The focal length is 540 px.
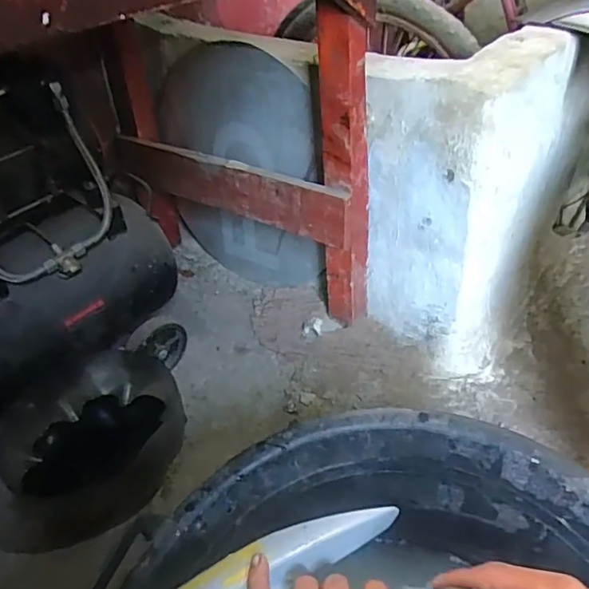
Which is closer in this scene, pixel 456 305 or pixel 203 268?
pixel 456 305

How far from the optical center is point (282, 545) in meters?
0.405

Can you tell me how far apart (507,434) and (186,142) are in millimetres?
828

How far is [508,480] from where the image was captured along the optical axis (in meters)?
0.496

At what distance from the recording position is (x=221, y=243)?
1.113 metres

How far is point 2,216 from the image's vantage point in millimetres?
705

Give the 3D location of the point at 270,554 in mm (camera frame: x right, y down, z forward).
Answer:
(-18, 193, 400)

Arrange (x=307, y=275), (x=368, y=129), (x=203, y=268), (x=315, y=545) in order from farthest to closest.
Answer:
1. (x=203, y=268)
2. (x=307, y=275)
3. (x=368, y=129)
4. (x=315, y=545)

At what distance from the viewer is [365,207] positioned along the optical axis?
2.718 ft

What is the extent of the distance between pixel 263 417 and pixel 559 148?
2.224 ft

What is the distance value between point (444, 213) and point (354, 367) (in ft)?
1.033

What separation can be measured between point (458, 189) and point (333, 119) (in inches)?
7.74

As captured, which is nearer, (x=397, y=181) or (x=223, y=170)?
(x=397, y=181)

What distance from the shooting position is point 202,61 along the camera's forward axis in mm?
939

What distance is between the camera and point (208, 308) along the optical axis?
1.073 meters

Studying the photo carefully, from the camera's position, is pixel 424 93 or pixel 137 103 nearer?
pixel 424 93

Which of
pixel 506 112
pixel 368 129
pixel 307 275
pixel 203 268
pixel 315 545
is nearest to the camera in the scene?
pixel 315 545

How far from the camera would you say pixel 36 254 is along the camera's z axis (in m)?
0.816

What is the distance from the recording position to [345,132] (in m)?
0.735

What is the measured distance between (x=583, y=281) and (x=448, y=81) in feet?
1.925

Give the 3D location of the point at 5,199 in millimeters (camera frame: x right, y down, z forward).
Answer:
(-377, -123, 701)

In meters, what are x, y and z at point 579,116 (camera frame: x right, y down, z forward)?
(0.505, -0.315, 0.955)

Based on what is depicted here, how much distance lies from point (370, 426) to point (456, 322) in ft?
1.381
